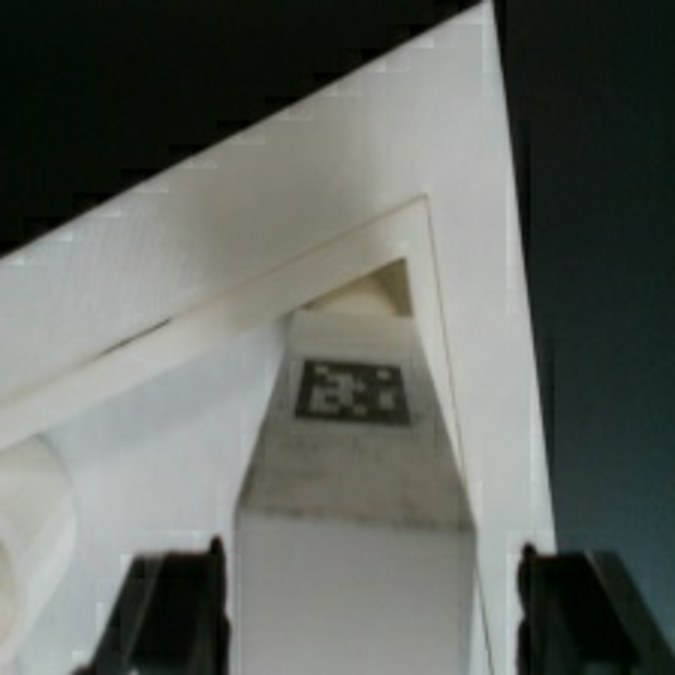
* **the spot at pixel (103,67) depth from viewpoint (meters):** 0.142
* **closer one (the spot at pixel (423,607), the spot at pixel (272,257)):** spot at pixel (423,607)
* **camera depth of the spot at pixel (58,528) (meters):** 0.151
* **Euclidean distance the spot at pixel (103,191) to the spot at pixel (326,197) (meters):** 0.076
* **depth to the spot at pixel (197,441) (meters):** 0.154
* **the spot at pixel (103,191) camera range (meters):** 0.147
